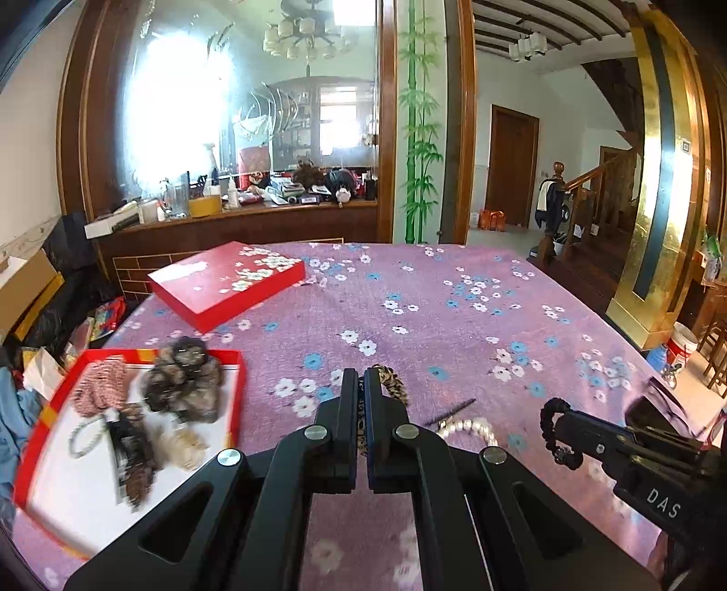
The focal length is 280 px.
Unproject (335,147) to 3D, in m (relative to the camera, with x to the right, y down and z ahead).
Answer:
(-0.087, -0.523, 0.823)

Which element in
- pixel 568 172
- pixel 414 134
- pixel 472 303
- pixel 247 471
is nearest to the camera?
pixel 247 471

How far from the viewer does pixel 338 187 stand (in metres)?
0.747

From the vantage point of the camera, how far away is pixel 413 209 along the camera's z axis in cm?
94.4

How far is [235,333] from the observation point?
36.3 cm

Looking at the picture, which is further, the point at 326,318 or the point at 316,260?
the point at 316,260

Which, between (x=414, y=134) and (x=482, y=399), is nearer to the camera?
(x=482, y=399)

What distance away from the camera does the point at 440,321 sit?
0.403m

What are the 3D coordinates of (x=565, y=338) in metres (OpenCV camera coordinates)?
(0.322, 0.055, 0.353)

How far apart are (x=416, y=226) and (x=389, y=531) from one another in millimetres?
957

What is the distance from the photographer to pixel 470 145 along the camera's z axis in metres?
0.703

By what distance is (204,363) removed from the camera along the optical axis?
9.65 inches

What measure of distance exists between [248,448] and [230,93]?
42.83 inches

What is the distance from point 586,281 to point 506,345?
2.421 meters

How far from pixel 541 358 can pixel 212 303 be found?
1.541 ft

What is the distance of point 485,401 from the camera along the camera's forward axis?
26.5 cm

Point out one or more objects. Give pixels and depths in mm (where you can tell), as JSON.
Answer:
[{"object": "pearl bracelet", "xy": [470, 428]}, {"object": "tray", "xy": [239, 400], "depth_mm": 250}, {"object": "red flowered box lid", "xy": [226, 282], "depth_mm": 424}, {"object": "black scrunchie", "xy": [551, 436]}, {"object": "leopard-print scrunchie", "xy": [393, 384]}, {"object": "brown scrunchie", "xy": [184, 384], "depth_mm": 219}]

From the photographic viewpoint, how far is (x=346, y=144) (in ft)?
2.691
